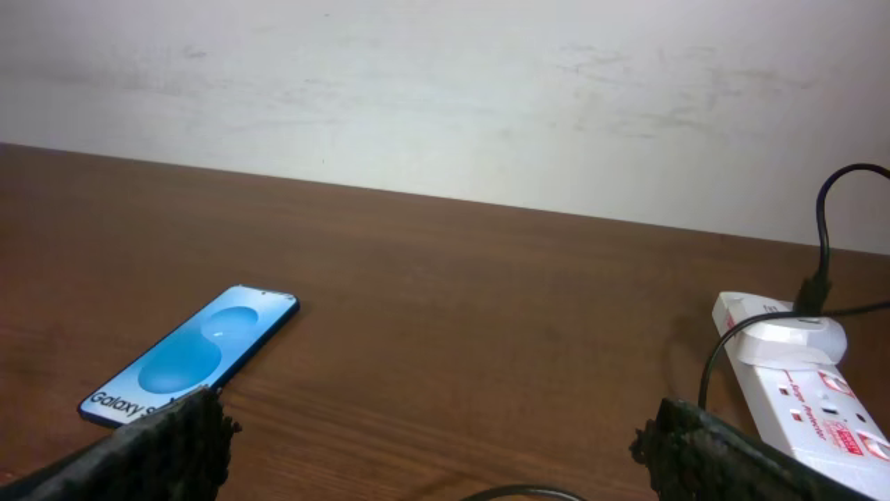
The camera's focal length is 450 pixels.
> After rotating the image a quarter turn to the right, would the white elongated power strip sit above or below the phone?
below
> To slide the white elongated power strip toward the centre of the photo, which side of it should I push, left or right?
right
